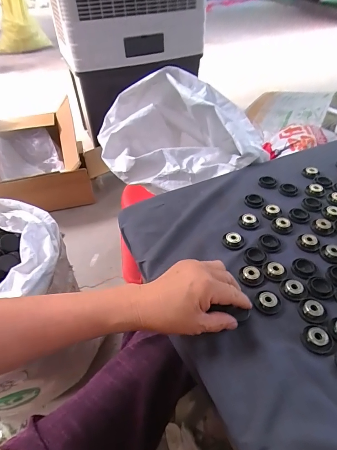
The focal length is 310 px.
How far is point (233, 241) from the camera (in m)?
0.460
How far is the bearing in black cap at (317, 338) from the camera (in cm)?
34.8
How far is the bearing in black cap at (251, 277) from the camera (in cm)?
41.0
